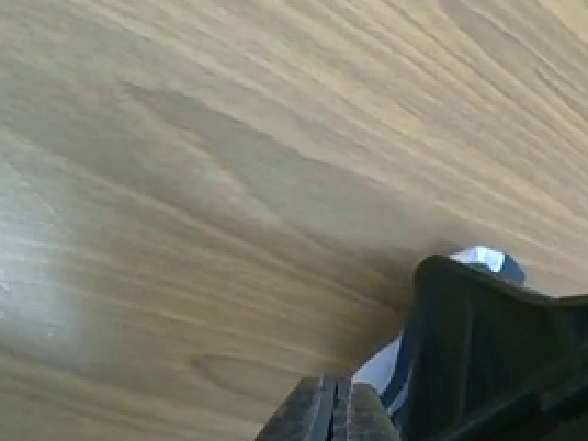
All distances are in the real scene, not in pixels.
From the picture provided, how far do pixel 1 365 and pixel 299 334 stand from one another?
0.106 metres

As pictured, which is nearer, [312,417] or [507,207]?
[312,417]

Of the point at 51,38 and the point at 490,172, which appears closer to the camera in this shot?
the point at 51,38

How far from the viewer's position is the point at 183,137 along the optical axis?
27.6cm

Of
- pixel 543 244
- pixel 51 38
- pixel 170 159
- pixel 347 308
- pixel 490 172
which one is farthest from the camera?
pixel 543 244

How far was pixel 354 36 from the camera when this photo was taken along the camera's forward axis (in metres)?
0.319

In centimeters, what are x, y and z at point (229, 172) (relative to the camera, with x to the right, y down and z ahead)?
(-2.1, -1.5, 28.7)

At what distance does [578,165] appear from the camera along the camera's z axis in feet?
1.359

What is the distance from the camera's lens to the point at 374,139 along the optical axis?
1.075ft

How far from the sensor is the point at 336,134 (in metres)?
0.316

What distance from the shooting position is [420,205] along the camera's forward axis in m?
0.345

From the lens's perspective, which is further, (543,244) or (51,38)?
(543,244)

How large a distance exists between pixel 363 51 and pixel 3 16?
13.1 cm

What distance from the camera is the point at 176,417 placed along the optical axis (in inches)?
10.95

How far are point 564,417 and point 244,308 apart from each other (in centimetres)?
12.2

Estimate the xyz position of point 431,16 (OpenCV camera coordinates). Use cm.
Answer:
(5.5, -8.0, 34.4)

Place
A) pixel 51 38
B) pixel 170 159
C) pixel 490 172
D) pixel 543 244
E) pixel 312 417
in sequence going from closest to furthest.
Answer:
pixel 312 417, pixel 51 38, pixel 170 159, pixel 490 172, pixel 543 244

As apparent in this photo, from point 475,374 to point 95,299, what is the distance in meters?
0.114

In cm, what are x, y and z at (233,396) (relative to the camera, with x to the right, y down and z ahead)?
(-2.0, 6.0, 29.1)

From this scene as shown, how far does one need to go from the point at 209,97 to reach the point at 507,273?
14.0 centimetres

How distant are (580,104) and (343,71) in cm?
15.4

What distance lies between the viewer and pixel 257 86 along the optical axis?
0.962 ft

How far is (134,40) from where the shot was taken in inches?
10.44
